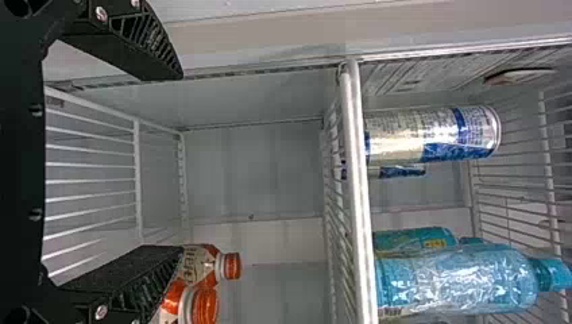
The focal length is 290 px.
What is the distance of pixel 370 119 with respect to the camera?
26.9 cm

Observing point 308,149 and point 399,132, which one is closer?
point 399,132

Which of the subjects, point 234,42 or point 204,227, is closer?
point 234,42

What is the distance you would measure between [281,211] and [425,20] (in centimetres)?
43.8

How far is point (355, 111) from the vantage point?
0.752ft

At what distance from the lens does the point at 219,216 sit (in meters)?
0.588

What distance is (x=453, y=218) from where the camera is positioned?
0.555m

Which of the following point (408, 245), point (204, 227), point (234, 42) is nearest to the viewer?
point (234, 42)

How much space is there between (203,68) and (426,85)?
0.284m

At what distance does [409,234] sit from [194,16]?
386 mm

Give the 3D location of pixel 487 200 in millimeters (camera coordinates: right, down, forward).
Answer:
(358, 72, 528)

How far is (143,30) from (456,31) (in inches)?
9.19

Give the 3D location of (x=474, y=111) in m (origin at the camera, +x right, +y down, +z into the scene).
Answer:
(0.168, -0.045, 0.266)

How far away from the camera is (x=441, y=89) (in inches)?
16.08

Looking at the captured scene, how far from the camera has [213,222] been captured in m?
0.585

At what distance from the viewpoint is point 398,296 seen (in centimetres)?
27.2

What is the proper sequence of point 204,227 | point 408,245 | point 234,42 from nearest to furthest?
point 234,42 < point 408,245 < point 204,227

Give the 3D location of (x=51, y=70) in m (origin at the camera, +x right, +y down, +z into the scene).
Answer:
(-0.208, -0.078, 0.253)

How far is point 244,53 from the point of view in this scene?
24.8cm

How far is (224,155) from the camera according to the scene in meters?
0.586

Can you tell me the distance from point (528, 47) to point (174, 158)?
539mm

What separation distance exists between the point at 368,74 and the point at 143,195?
0.363 m

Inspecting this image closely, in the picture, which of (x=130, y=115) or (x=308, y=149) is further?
(x=308, y=149)
